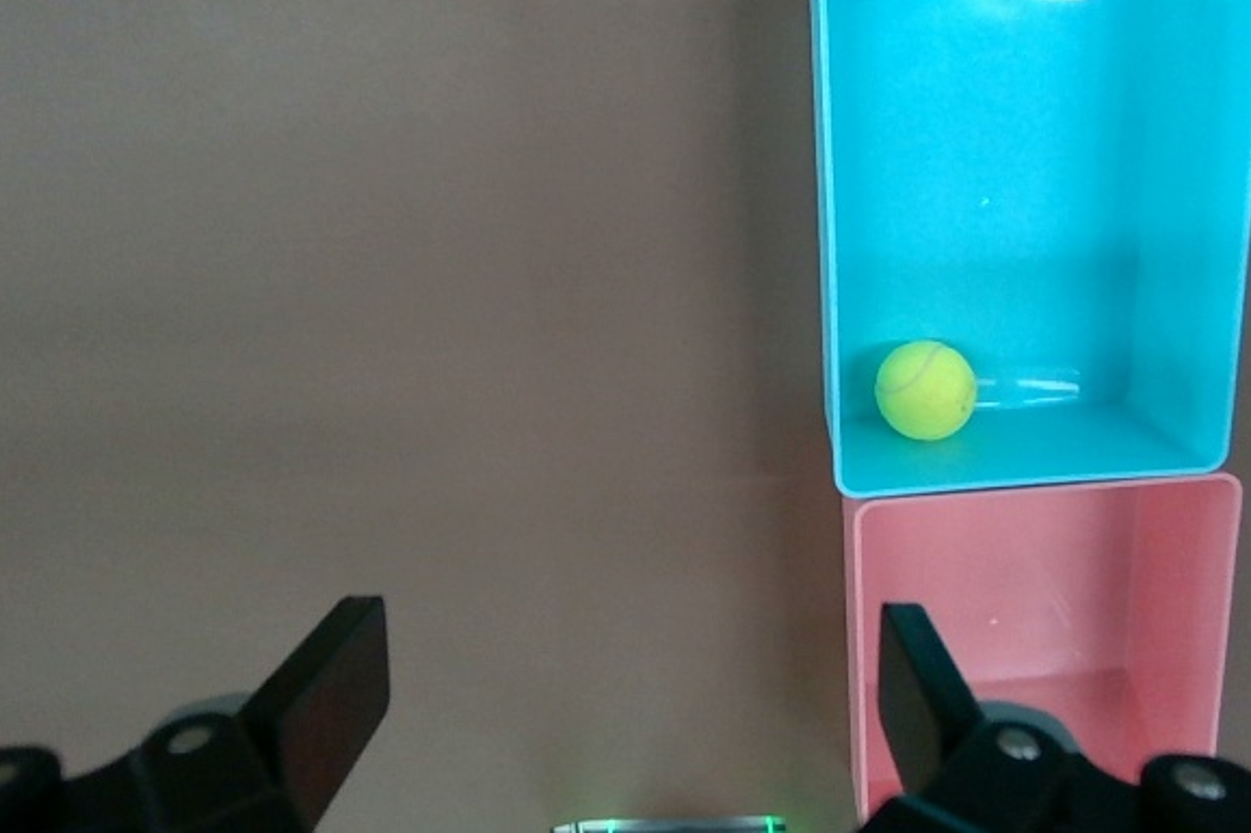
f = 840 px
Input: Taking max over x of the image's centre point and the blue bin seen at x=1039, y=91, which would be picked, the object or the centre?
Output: the object
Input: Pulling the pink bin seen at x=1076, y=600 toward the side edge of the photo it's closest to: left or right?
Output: right
